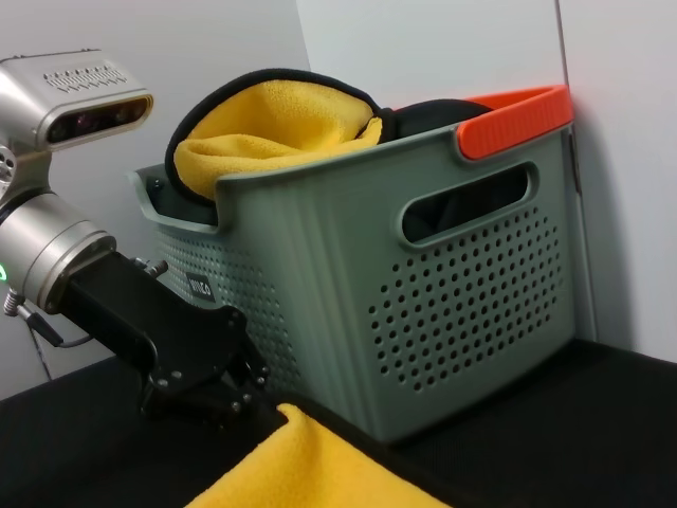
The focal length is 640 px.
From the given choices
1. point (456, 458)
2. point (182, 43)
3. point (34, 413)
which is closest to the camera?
point (456, 458)

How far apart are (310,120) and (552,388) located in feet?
0.899

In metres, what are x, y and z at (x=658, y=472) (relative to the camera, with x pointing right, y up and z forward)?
(0.180, -0.125, 0.373)

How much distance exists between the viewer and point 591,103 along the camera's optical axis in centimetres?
48.1

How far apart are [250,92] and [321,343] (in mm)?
200

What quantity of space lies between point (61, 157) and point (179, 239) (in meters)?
0.248

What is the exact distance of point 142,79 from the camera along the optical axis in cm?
73.0

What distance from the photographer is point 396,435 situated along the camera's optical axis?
0.441m

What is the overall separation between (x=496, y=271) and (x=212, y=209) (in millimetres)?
207

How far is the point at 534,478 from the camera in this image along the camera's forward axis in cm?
38.9

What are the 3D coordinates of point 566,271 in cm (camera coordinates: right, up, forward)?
(17.4, -1.2, 50.8)

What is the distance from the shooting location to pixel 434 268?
1.399 ft

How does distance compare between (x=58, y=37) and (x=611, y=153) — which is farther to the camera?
(x=58, y=37)

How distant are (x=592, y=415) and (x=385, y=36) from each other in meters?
0.431

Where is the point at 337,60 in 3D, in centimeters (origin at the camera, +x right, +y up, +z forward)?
(-0.9, 23.5, 77.3)

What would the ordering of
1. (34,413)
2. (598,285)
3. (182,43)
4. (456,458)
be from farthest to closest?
(182,43), (34,413), (598,285), (456,458)

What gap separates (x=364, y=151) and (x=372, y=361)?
0.137 meters

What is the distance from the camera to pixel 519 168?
1.499 ft

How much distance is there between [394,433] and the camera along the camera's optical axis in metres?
0.440

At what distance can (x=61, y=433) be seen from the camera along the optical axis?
0.581m

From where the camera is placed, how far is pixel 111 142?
2.372 feet
